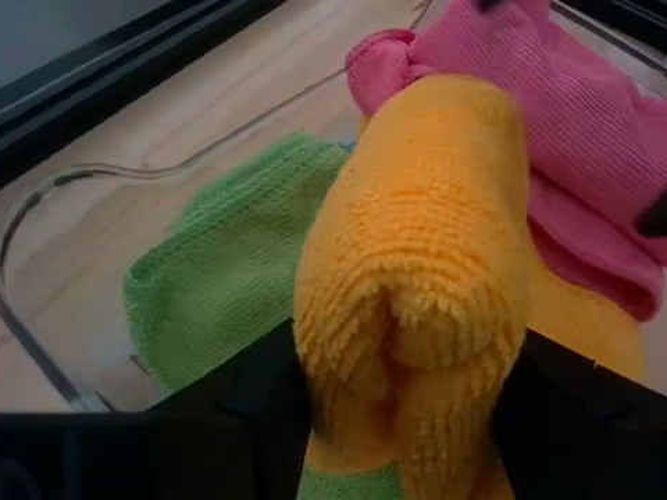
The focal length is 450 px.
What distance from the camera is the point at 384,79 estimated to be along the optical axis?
0.186 m

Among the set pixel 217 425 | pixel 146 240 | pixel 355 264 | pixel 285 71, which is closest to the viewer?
pixel 217 425

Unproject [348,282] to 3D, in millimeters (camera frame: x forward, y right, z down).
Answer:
(72, 2, 5)

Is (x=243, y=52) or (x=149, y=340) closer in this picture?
(x=149, y=340)

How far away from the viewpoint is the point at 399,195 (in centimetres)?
7.7

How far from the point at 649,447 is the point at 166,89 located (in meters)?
0.288

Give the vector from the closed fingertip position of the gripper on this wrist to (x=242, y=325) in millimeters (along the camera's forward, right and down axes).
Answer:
(40, -47, 5)

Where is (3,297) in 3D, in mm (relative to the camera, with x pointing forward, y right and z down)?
(195, -137, 20)

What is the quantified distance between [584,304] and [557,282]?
0.012m

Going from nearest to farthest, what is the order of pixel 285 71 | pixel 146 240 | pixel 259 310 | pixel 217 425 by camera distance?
1. pixel 217 425
2. pixel 259 310
3. pixel 146 240
4. pixel 285 71

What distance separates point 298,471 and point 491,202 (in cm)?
6.2

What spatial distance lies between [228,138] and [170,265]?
13.1cm

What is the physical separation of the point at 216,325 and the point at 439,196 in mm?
99

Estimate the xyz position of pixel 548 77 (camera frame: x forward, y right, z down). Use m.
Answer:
(0.168, 0.083, -0.067)

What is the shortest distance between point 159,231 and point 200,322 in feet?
0.292

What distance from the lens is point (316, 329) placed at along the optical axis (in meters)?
0.076

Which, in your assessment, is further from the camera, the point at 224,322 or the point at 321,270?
the point at 224,322

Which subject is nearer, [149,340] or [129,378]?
[149,340]

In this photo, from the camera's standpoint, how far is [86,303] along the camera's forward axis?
20.0 cm

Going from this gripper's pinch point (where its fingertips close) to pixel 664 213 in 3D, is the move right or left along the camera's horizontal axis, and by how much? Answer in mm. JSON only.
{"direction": "right", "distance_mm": 52}

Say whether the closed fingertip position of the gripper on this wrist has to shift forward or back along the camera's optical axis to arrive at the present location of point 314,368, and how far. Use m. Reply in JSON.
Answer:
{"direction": "back", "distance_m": 0.030}

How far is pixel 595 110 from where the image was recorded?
16.4 cm

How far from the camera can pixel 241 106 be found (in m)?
0.278

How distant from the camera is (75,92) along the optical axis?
252 millimetres

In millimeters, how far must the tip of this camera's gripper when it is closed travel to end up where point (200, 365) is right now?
77

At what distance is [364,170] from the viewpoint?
0.089 m

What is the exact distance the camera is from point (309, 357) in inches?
3.09
